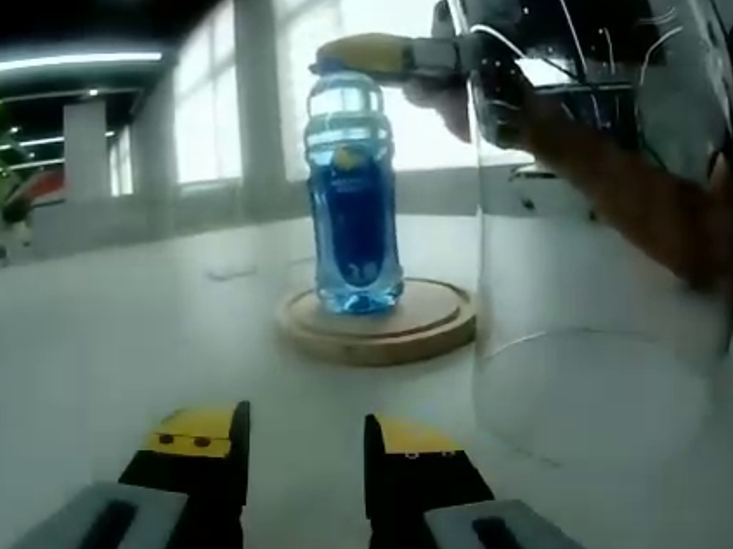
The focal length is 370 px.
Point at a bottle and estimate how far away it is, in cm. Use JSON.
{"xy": [349, 134], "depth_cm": 24.7}
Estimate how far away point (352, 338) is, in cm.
24.6
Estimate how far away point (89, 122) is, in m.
4.534
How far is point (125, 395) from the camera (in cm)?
20.6
